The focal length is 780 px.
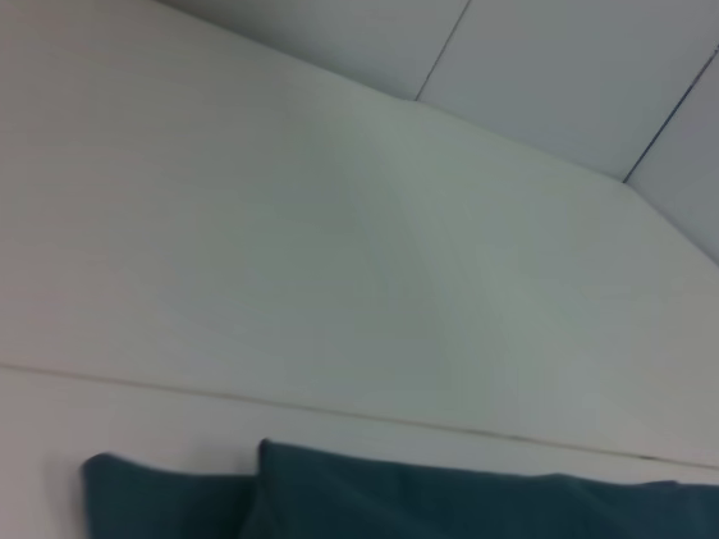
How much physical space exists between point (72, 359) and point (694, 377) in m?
0.516

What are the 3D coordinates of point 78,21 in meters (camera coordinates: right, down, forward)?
(-0.235, -0.208, 0.655)

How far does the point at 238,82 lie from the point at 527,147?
1.572ft

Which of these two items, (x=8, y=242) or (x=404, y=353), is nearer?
(x=8, y=242)

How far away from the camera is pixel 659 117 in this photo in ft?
3.697

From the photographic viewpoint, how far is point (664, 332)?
0.711 meters

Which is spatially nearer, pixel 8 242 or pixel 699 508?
pixel 8 242

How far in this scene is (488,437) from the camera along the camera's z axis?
42.8cm

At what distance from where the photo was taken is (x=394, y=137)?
0.812 metres

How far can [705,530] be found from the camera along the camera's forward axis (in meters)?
0.441

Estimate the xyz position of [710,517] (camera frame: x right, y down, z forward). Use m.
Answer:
(0.201, 0.142, 0.454)

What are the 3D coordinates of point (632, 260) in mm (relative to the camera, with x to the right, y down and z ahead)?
(295, -10, 853)

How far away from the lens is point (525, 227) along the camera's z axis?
77.2cm

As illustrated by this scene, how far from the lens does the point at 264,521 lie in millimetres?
296

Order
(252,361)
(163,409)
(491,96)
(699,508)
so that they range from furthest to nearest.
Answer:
(491,96)
(699,508)
(252,361)
(163,409)

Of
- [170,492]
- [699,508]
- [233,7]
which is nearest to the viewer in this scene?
[170,492]

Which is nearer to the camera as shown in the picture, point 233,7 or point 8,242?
point 8,242

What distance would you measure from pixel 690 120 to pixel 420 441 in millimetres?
883

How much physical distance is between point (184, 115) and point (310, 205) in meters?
0.124

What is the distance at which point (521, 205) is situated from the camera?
82.7 centimetres

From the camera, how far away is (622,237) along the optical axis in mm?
913

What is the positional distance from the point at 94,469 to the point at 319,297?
206mm

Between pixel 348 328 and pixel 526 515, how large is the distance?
142mm
